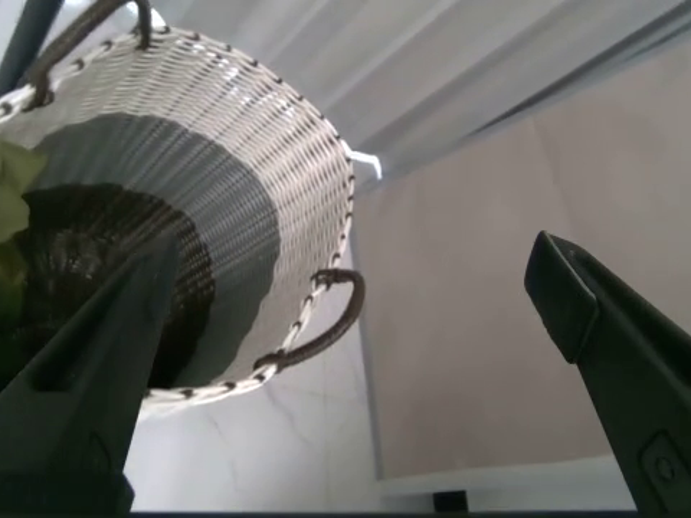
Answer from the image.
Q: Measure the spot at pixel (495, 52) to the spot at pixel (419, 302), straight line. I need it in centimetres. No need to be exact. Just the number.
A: 63
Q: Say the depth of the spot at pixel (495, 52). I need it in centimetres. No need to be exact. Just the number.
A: 114
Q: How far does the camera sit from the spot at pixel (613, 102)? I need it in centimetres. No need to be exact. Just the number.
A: 100
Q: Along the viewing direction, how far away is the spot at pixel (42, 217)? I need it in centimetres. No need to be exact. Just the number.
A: 66
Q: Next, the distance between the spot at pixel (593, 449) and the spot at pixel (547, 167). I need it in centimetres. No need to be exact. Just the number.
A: 57
